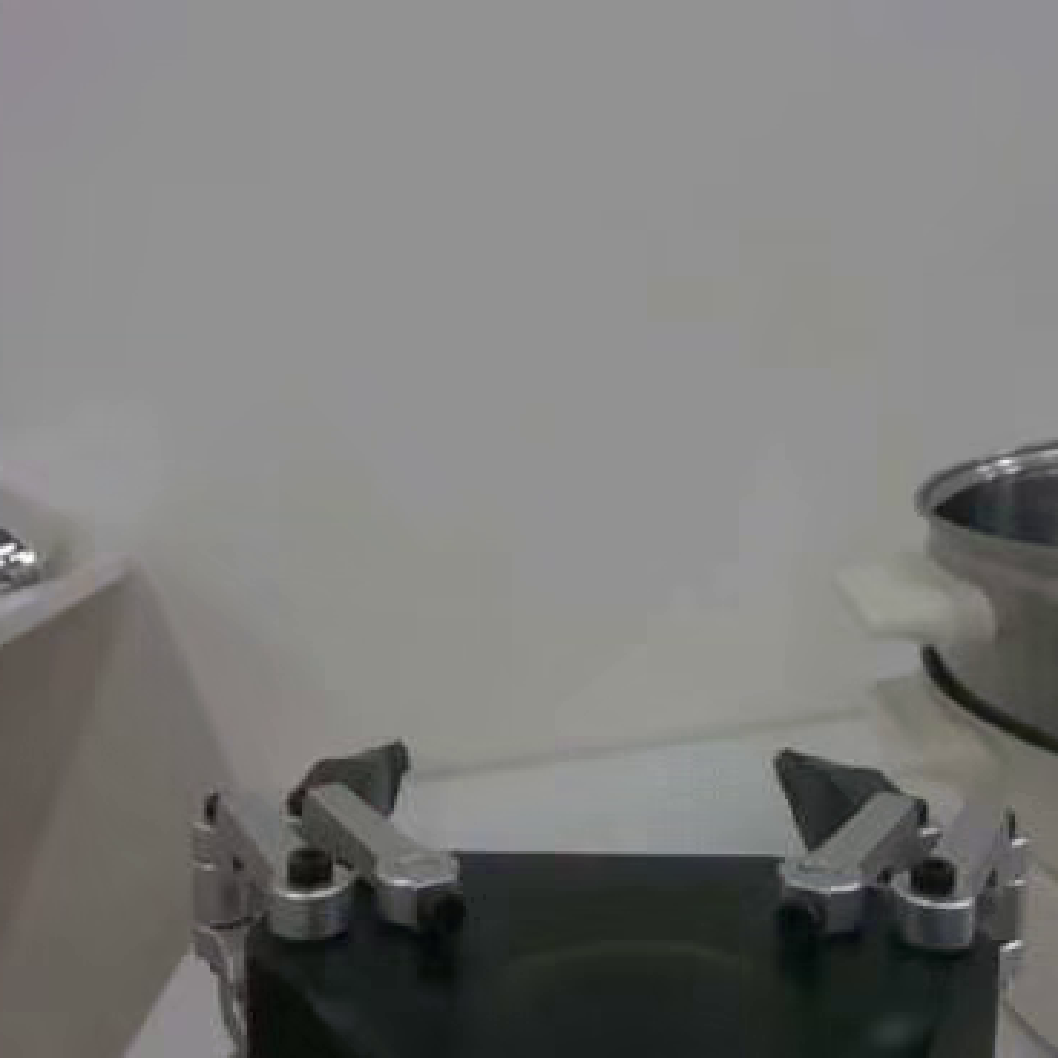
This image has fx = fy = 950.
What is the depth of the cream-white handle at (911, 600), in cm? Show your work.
True size ≈ 5.2 cm
Edges: (849, 600), (987, 600)
Size in the image = 987 - 849 = 138 px
Depth = focal length × true size / size in the image = 950 × 5.2 / 138 = 35.8 cm
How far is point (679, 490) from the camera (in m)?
0.690
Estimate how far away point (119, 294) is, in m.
0.659
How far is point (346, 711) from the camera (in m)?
0.730
